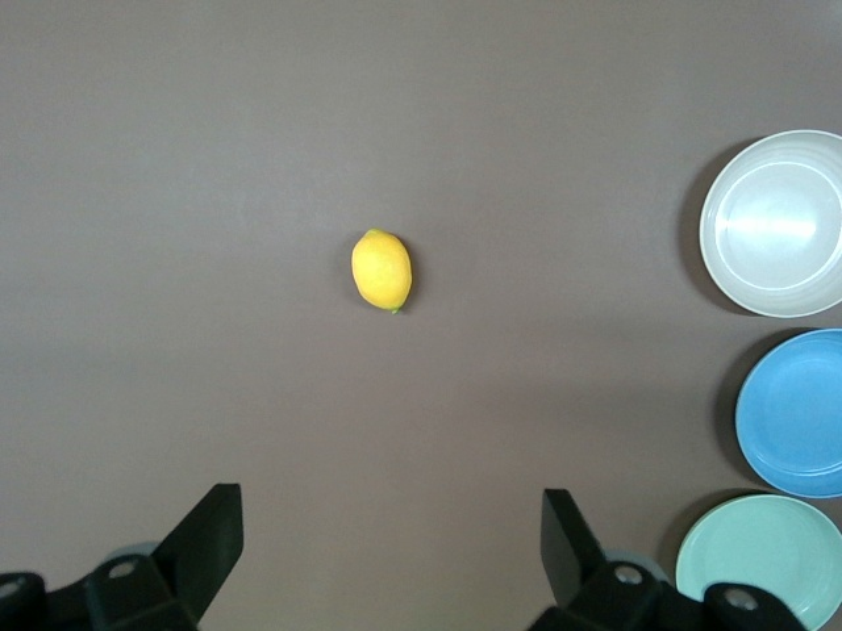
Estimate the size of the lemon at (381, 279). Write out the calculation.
Real size ≈ 8.3 cm
Edge pixels: (381, 230), (381, 308)
Size in pixels = 308 − 230 = 78 px
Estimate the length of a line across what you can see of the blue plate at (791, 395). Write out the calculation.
Real size ≈ 17.8 cm
Edge pixels: (788, 341), (788, 492)
Size in pixels = 492 − 341 = 151 px
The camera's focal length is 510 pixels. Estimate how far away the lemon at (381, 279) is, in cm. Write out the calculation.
Depth = focal length × real size ÷ size in pixels = 510 × 8.3 ÷ 78 = 54.3 cm
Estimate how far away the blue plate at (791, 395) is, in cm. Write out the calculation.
Depth = focal length × real size ÷ size in pixels = 510 × 17.8 ÷ 151 = 60.1 cm
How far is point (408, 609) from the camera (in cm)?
64.0
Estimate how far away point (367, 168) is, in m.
0.571
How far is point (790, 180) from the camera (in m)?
0.546
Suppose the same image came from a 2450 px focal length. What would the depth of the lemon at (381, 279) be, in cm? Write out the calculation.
Depth = focal length × real size ÷ size in pixels = 2450 × 8.3 ÷ 78 = 260.7 cm
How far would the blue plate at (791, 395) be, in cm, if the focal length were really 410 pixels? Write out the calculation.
Depth = focal length × real size ÷ size in pixels = 410 × 17.8 ÷ 151 = 48.3 cm
